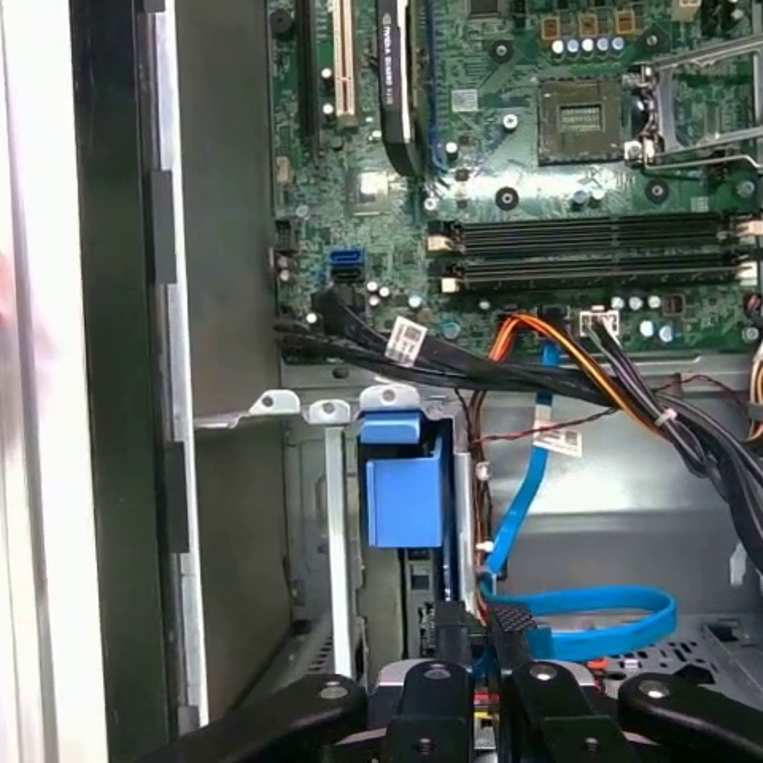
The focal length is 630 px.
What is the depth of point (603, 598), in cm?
22.3
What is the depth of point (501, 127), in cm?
32.1
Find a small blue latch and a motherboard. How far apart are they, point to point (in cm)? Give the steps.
Small blue latch: pixel (407, 488), depth ~ 18.5 cm
Motherboard: pixel (461, 186), depth ~ 32.2 cm
Offset in the image plane ~ 13.4 cm
Depth offset = 32.2 - 18.5 = 13.7 cm
Distance = sqrt(offset in the image plane**2 + depth offset**2) = sqrt(13.4**2 + 13.7**2) = 19.2 cm
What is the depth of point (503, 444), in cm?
34.1
